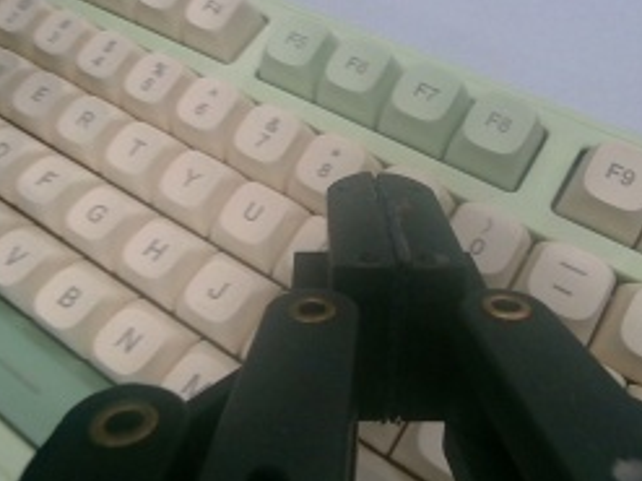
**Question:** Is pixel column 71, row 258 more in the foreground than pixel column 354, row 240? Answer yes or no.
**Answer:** No

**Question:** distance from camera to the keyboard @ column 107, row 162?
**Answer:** Around 14.3 cm

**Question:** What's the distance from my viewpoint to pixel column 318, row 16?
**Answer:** Around 15.8 cm

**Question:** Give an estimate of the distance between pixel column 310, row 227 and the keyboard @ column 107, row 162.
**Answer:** Around 5.6 cm

